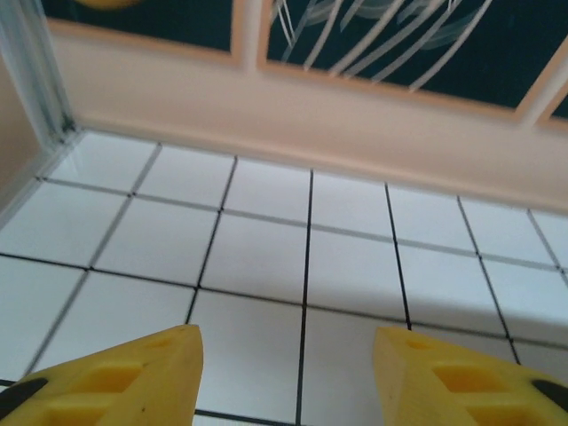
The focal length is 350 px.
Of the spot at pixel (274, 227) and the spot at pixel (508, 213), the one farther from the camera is the spot at pixel (508, 213).
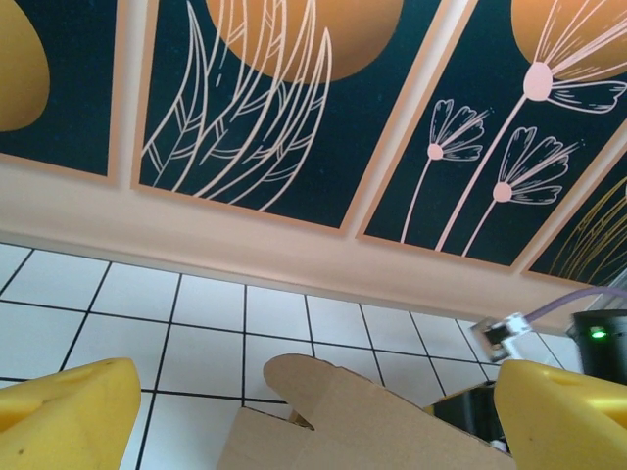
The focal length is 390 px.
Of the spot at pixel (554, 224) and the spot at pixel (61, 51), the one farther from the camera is the spot at pixel (554, 224).
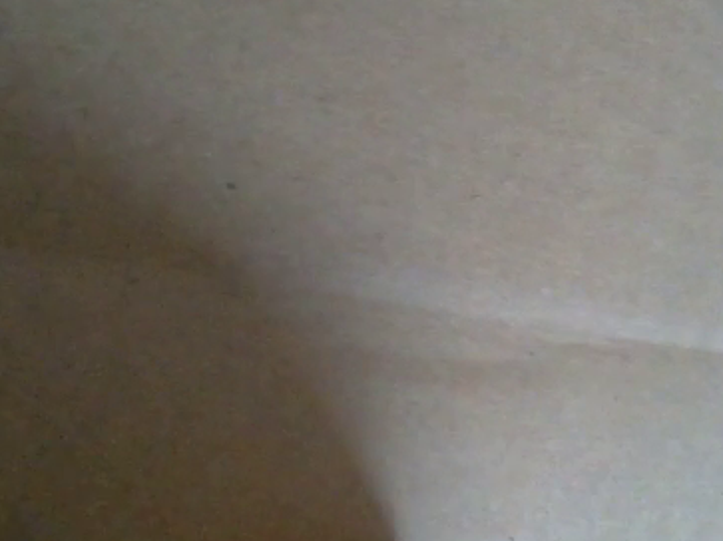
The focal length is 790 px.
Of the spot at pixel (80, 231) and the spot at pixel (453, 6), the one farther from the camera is the spot at pixel (453, 6).
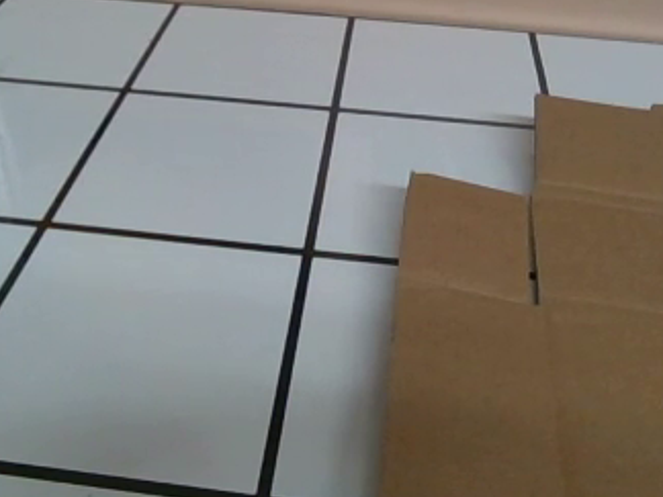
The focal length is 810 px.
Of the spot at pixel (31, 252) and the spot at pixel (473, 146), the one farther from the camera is the spot at pixel (473, 146).
